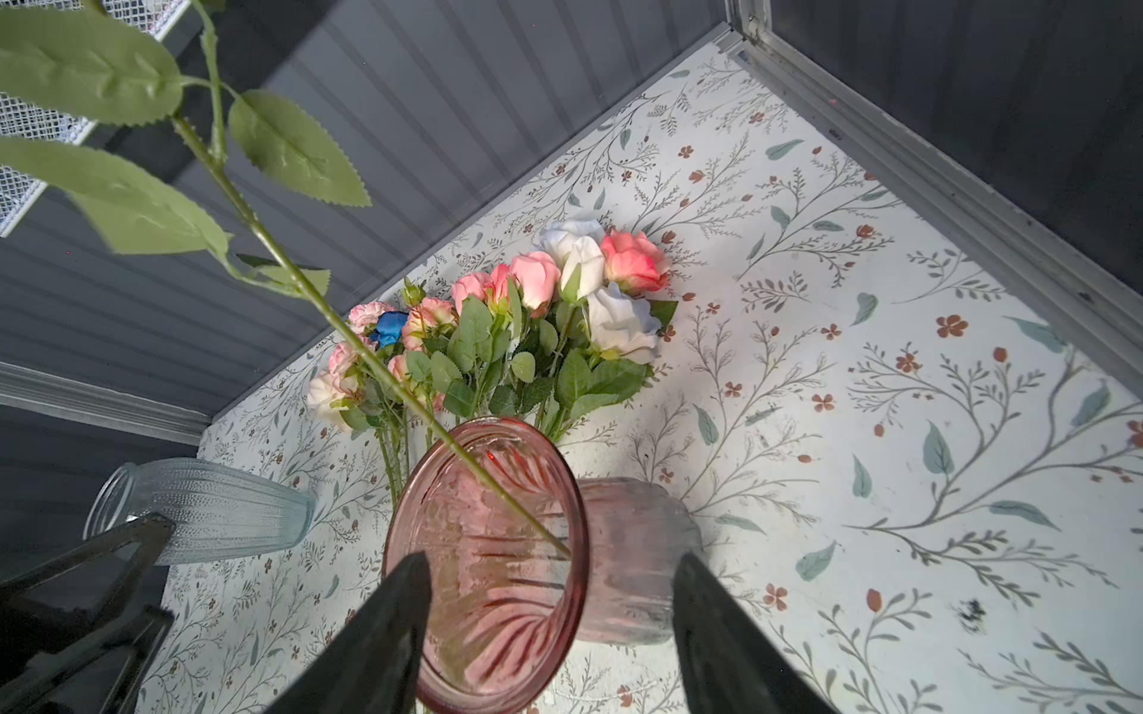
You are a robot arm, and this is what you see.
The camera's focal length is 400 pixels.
Width across the white rose near (621, 321), please. Answer: 2.5 inches
which is deeper the pink rose near (637, 266) or the blue rose near (387, 335) Answer: The blue rose
Depth estimate for the thick green flower stem near (482, 474), please. Answer: 7.0 inches
What's the real length of the pink rose near (637, 266), longest dimension? Answer: 2.8 inches
Tell me how far into the scene the white rose near (621, 321) sits, measured from the camera. Answer: 13.6 inches
